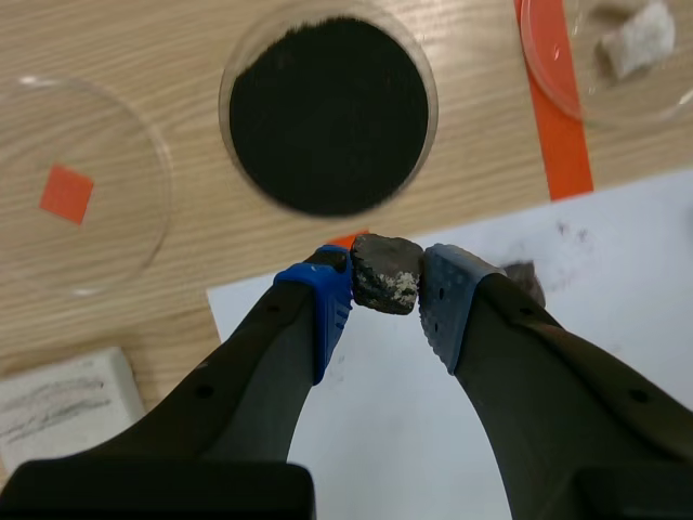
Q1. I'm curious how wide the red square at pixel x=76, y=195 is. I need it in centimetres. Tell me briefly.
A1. The red square at pixel x=76, y=195 is roughly 2.0 cm across.

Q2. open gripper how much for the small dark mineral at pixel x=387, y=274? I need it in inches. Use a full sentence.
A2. The width across the small dark mineral at pixel x=387, y=274 works out to 0.8 in.

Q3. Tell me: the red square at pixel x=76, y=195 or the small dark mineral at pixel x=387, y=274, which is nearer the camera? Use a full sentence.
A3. Between the red square at pixel x=76, y=195 and the small dark mineral at pixel x=387, y=274, the one closer to the camera is the small dark mineral.

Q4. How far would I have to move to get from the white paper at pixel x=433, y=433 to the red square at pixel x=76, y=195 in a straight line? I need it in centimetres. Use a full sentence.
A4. Between the white paper at pixel x=433, y=433 and the red square at pixel x=76, y=195, the distance is 19.5 cm.

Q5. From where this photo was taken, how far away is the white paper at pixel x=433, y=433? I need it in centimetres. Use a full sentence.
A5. The white paper at pixel x=433, y=433 sits 20.1 cm from the camera.

